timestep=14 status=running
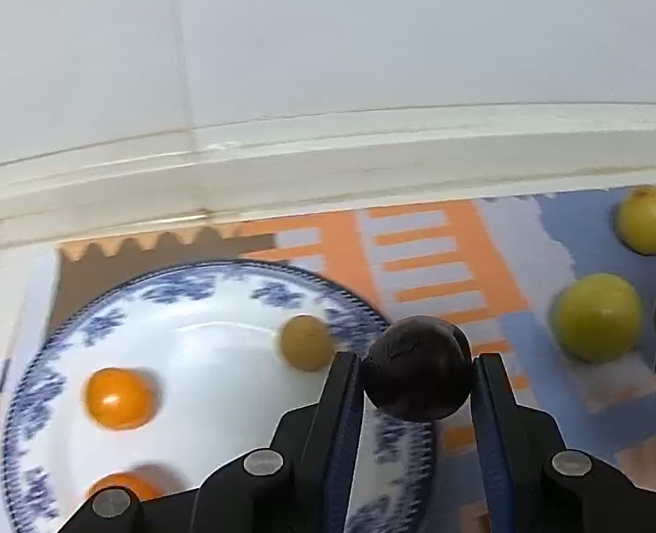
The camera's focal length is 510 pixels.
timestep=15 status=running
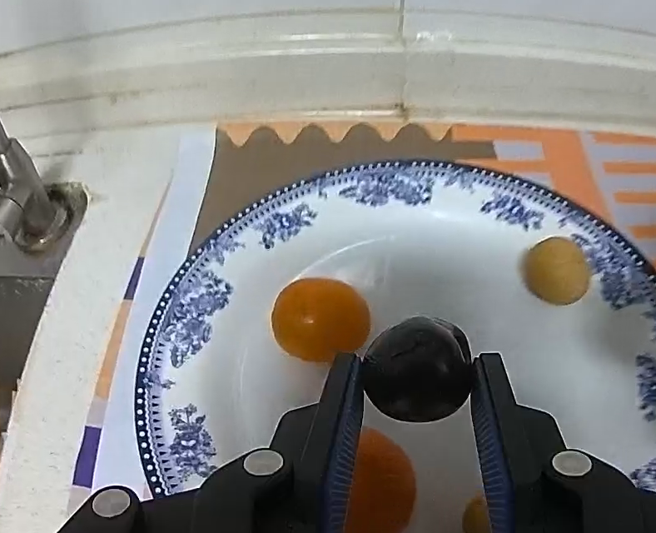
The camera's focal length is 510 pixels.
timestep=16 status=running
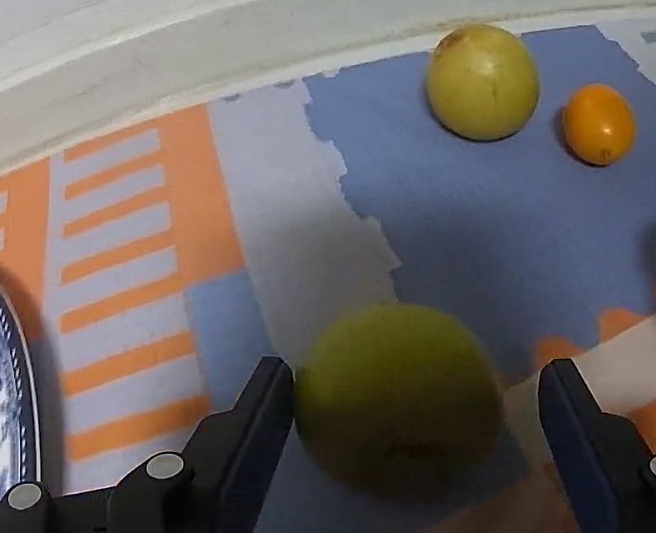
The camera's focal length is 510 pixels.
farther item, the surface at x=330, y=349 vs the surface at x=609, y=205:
The surface at x=609, y=205
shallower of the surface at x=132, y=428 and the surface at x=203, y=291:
The surface at x=132, y=428
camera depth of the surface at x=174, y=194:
8 inches
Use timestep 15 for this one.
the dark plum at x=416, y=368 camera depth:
4 inches
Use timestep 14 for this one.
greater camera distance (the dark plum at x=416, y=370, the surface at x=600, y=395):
The surface at x=600, y=395
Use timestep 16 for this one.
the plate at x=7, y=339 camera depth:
6 inches
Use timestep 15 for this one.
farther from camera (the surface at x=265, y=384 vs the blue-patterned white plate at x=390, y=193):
The blue-patterned white plate at x=390, y=193
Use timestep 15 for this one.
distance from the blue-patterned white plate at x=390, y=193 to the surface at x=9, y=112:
11 inches
